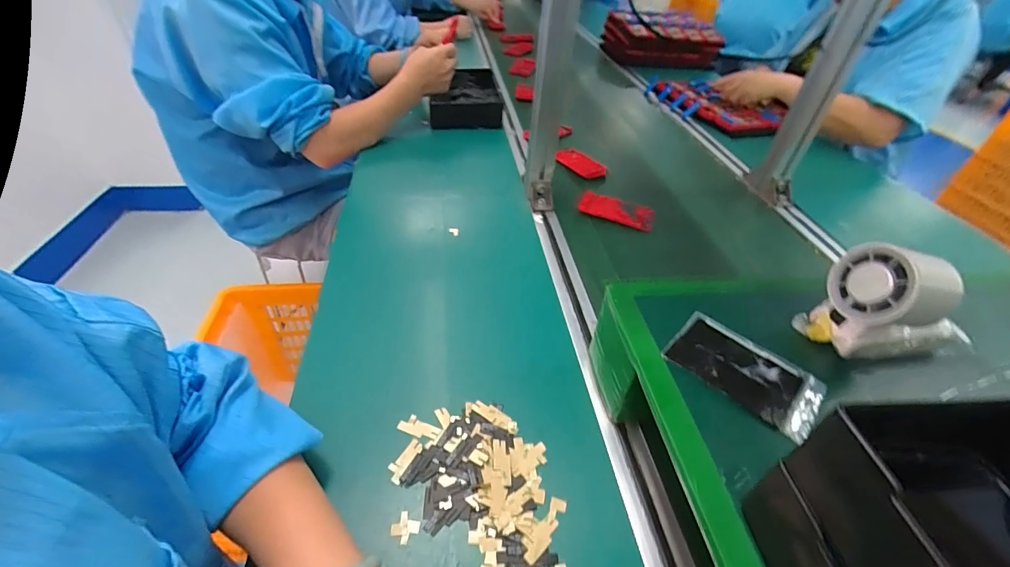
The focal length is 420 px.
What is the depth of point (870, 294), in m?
0.32
